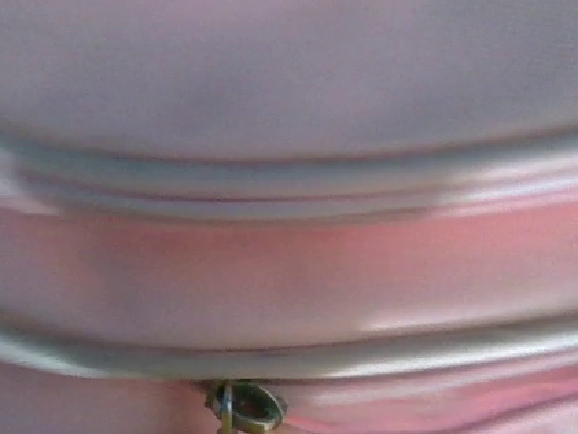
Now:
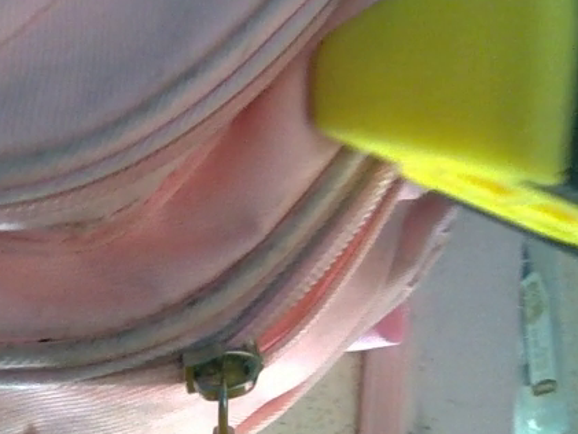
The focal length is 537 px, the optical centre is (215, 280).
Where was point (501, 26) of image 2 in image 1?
out of view
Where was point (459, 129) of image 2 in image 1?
out of view
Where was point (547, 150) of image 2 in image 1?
out of view
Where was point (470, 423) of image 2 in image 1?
out of view
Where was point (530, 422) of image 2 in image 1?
out of view
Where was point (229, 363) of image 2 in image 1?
moved
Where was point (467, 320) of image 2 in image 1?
out of view
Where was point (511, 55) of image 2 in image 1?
out of view
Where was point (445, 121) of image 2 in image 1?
out of view
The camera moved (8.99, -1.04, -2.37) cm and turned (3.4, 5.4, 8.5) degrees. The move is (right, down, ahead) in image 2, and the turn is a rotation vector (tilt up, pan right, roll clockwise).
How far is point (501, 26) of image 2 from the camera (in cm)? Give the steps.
In image 1: out of view, so can't triangulate
Estimated depth ≈ 6.7 cm
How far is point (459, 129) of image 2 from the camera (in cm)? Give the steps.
In image 1: out of view, so can't triangulate
Estimated depth ≈ 7.3 cm
